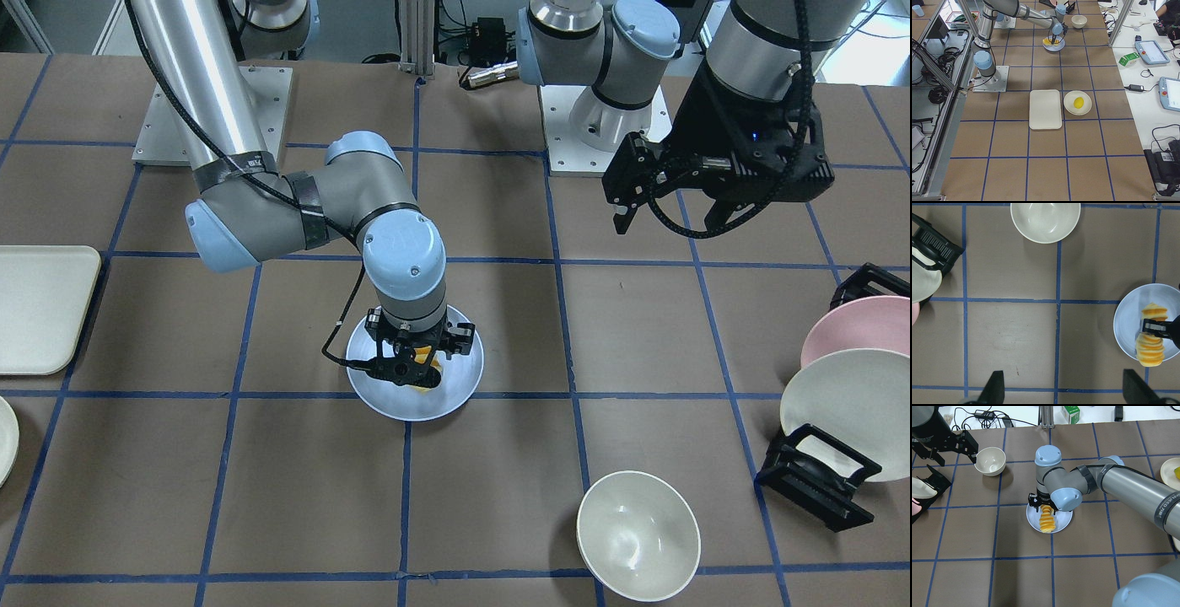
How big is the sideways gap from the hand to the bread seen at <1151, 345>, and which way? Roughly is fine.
Right: 228 millimetres

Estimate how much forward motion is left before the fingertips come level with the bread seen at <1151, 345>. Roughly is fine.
Approx. 289 millimetres

